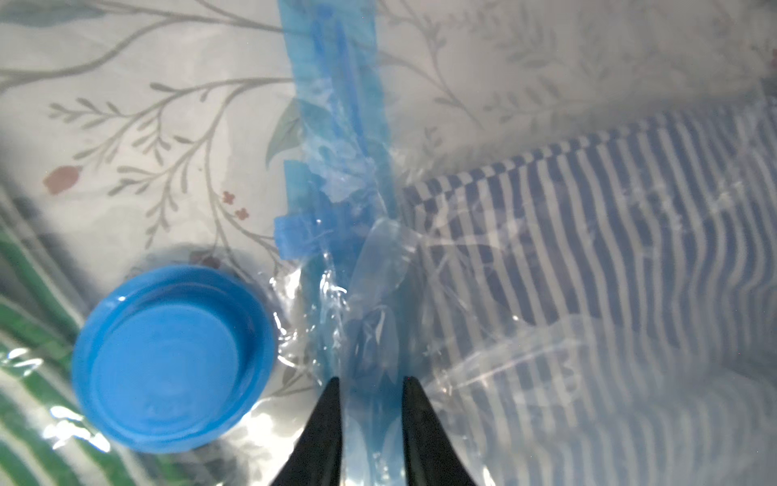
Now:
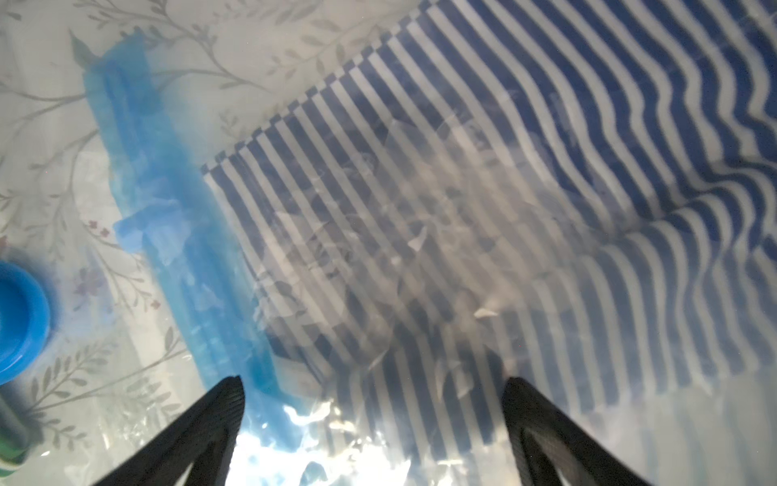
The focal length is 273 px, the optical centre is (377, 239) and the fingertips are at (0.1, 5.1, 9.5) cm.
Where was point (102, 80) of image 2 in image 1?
[310, 24]
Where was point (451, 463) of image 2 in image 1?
out of view
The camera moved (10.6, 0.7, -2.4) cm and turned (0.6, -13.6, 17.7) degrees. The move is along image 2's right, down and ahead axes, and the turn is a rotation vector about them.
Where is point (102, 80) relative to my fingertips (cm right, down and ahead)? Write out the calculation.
In image 1: (310, 24)
Lens distortion: small
With the camera's turn undone = (310, 24) rotated by (-0.6, 13.6, -17.7) degrees = (318, 59)
Disparity in x = 318 - 102 = 216 px
Pixels from centre = 318 - 377 = -59 px
Depth = (focal length · move right - pixels from centre · move ahead) / disparity = (273 · 10.6 - (-59) · (-2.4)) / 216 = (2893.8 - 141.6) / 216 = 2752.2 / 216 = 12.7 cm
Right of the camera ≈ -12.9 cm
Down from the camera ≈ -6.9 cm
Offset = (right, down, depth) - fingertips = (-12.9, -6.9, 12.7) - (0.1, 5.1, 9.5) = (-13.0, -12.0, 3.2) cm
Between the fingers? no
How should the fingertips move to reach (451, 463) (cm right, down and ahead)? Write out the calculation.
In image 1: out of view, so can't triangulate
Depth ≈ 10.9 cm
Right of the camera ≈ 3.0 cm
Down from the camera ≈ 8.4 cm
Offset = (right, down, depth) - fingertips = (3.0, 8.4, 10.9) - (0.1, 5.1, 9.5) = (2.9, 3.3, 1.4) cm
Between the fingers? no
